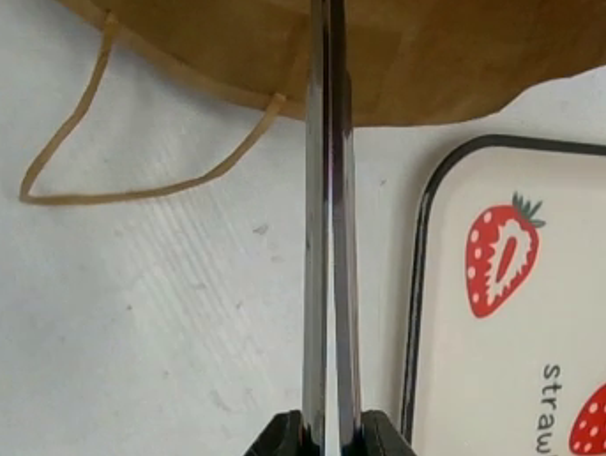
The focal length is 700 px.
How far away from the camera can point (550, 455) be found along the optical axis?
0.388m

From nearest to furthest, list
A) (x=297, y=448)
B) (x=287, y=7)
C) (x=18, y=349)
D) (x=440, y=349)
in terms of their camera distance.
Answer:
(x=297, y=448) → (x=18, y=349) → (x=287, y=7) → (x=440, y=349)

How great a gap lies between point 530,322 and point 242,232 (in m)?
0.171

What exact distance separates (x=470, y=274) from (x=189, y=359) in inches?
5.91

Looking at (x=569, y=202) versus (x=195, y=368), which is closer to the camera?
(x=195, y=368)

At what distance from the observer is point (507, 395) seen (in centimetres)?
37.4

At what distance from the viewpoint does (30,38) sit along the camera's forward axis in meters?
0.284

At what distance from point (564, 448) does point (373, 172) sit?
20.3 centimetres

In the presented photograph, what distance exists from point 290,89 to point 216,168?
47 mm

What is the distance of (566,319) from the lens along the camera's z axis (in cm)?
38.4

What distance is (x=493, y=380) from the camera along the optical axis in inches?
14.54

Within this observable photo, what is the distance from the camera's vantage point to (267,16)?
306 millimetres

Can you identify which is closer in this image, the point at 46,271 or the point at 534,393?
the point at 46,271

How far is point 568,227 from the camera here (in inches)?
14.94

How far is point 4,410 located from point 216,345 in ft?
0.303

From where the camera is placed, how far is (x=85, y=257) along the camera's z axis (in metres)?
0.295

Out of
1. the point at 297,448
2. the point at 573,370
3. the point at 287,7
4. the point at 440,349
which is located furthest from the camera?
the point at 573,370

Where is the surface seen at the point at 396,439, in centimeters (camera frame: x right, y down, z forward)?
(1.6, 3.7, 11.7)

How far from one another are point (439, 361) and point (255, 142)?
0.481 feet

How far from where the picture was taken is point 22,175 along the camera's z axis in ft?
0.934

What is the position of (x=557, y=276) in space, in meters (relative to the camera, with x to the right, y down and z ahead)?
(0.141, 0.027, 0.379)

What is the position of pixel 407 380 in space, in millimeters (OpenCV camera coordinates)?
(53, 78, 347)

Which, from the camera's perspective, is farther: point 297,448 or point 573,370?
point 573,370
